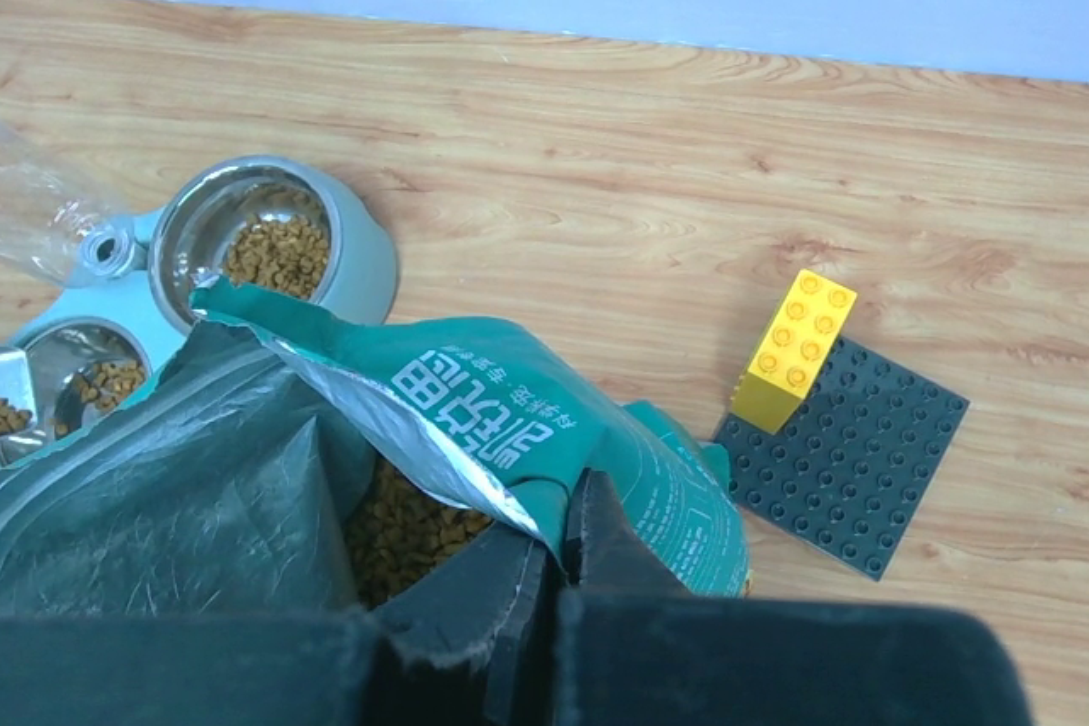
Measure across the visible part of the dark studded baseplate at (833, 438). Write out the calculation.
Real size ≈ 12.7 cm
Endpoints: (787, 530), (877, 354)
Size in pixels = sqrt((877 - 787)^2 + (530 - 354)^2) = 198 px
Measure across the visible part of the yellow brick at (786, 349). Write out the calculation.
Real size ≈ 3.2 cm
Endpoints: (763, 338), (821, 367)
Size in pixels = sqrt((821 - 763)^2 + (367 - 338)^2) = 65 px
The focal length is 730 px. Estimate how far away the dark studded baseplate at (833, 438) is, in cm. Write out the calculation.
Distance from the camera = focal length * real size / size in pixels = 730 * 12.7 / 198 = 46.8 cm
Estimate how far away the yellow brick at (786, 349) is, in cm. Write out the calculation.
Distance from the camera = focal length * real size / size in pixels = 730 * 3.2 / 65 = 35.9 cm
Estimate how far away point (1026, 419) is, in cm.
45.8
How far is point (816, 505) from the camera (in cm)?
45.1
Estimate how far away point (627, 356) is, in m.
0.49
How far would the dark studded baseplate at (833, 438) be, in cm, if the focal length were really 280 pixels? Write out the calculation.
Distance from the camera = focal length * real size / size in pixels = 280 * 12.7 / 198 = 18.0 cm
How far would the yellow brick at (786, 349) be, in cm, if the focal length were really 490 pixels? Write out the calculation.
Distance from the camera = focal length * real size / size in pixels = 490 * 3.2 / 65 = 24.1 cm
